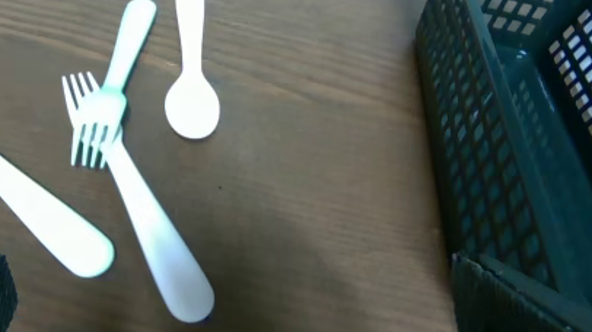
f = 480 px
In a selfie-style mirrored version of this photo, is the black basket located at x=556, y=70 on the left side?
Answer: yes
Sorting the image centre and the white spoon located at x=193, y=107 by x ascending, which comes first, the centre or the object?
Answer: the object
